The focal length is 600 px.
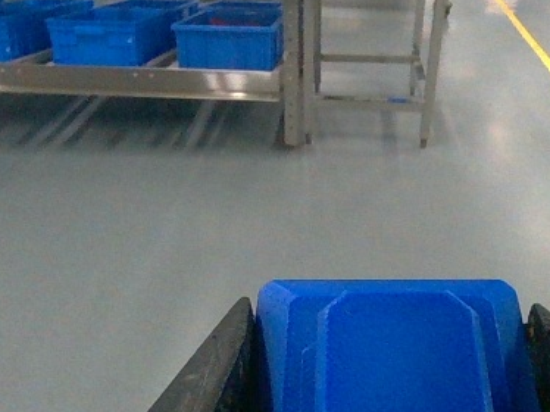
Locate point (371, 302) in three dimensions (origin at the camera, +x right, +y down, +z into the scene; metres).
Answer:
(0.014, 0.014, 0.083)

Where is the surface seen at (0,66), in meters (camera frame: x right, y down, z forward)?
(-0.951, -0.488, 2.182)

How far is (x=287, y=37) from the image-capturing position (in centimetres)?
213.5

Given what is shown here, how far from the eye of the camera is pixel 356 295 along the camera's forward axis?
84mm

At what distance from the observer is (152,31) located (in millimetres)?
2296

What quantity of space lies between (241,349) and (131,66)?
2196 millimetres

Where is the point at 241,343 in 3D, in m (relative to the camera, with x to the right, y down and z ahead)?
(-0.004, 0.018, 0.078)

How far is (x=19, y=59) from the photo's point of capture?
7.312 feet

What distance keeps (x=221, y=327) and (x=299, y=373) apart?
13mm

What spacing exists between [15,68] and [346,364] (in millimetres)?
2344

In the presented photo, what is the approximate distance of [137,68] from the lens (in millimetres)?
2129

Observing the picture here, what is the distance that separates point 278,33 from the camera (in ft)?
7.14

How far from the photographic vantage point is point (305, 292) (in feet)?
0.31

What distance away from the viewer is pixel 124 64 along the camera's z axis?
218.8 centimetres

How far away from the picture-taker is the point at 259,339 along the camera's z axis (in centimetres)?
12.4
